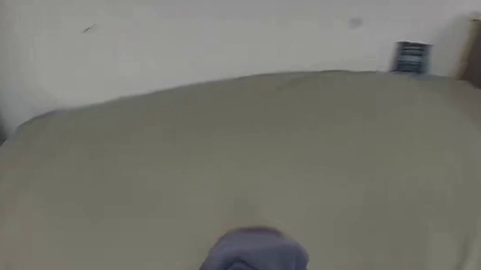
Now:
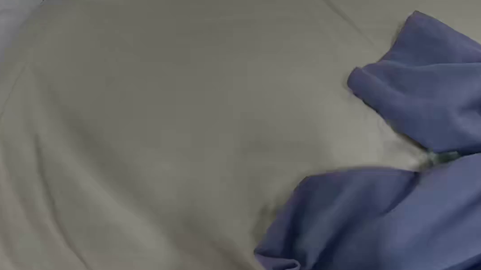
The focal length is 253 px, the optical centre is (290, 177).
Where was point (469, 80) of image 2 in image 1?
out of view
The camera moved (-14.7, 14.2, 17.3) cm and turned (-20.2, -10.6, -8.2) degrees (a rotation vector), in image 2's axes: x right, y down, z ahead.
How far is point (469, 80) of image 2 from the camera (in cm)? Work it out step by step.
In image 1: out of view, so can't triangulate
Depth by eye ≈ 13.8 cm
